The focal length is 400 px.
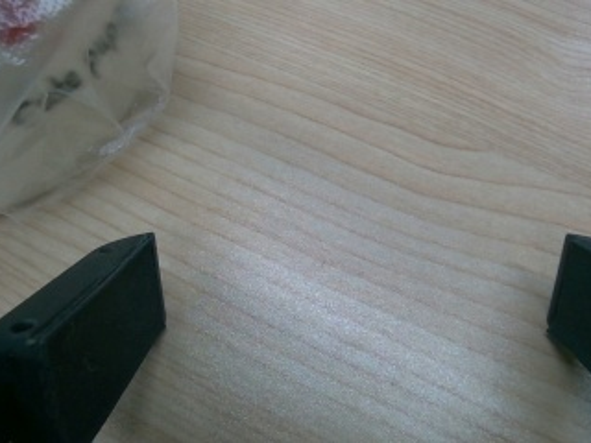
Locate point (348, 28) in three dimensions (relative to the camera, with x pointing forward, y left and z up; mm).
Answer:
(141, -19, 68)

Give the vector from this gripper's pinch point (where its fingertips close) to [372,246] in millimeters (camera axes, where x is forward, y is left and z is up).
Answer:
(-7, -5, 0)

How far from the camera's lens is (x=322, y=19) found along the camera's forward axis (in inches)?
5.66

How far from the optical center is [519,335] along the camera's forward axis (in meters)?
0.093

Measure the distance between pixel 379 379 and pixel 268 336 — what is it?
28mm

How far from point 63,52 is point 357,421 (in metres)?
0.107

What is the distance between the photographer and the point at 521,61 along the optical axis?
0.130 metres

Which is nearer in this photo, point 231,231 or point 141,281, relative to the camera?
point 141,281

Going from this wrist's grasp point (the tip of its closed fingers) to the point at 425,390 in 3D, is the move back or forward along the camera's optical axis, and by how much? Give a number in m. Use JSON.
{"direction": "back", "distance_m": 0.023}

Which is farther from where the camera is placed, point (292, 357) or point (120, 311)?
point (292, 357)

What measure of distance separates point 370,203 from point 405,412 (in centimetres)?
5.3

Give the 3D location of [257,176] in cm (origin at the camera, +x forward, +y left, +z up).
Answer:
(11.6, 1.1, 1.3)

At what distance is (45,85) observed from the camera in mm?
95

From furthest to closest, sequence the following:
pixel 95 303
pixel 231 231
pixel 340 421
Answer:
pixel 231 231
pixel 340 421
pixel 95 303

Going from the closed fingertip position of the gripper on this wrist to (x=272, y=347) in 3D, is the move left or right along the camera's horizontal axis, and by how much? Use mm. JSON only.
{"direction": "left", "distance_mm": 21}

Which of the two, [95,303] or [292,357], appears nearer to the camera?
[95,303]

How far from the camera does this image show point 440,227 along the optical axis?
0.106 m

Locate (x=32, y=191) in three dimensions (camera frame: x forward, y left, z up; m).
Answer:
(0.108, 0.069, 0.008)

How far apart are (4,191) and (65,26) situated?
0.149ft

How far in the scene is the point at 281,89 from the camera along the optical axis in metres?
0.130

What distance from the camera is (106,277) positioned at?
0.220 feet

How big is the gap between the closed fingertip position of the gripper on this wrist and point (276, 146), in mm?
37

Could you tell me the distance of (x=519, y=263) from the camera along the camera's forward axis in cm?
10.0

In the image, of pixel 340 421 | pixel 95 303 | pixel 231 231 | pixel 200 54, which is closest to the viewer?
pixel 95 303

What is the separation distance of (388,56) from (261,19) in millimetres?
49

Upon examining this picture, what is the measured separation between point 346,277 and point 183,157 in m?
0.060

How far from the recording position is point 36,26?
3.01 inches
